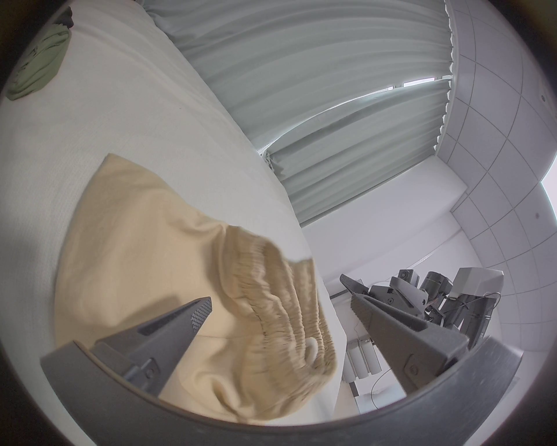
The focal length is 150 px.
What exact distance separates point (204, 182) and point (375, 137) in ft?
5.57

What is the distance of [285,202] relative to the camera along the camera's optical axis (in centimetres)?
111.4

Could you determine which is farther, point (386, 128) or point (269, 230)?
point (386, 128)

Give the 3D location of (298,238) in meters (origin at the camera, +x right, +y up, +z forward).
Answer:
(0.110, -0.086, 0.834)

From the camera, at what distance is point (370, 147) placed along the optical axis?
1346mm

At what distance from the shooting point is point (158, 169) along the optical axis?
6.14 inches

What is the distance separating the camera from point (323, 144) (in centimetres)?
120.8

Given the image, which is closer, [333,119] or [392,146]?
[333,119]

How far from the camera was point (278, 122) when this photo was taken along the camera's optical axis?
3.281 ft

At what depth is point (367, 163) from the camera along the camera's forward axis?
152.8cm

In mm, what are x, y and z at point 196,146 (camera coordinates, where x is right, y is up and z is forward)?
(-169, 159, 268)

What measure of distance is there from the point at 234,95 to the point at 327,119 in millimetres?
725

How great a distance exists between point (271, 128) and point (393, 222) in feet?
6.21

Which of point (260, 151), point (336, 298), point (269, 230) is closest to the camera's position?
point (269, 230)

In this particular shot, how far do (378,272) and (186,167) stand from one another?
2.68 meters

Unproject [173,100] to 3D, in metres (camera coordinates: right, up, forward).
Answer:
(-0.238, 0.278, 0.237)

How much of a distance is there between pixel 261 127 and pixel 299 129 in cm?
30.3

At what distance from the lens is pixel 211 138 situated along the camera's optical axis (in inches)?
14.05

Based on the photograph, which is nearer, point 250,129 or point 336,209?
point 250,129

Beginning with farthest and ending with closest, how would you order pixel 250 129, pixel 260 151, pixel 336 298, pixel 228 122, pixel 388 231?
pixel 336 298, pixel 388 231, pixel 260 151, pixel 250 129, pixel 228 122

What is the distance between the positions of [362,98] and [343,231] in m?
1.56

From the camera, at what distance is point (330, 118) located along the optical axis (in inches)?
40.49

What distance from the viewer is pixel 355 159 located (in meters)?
1.46
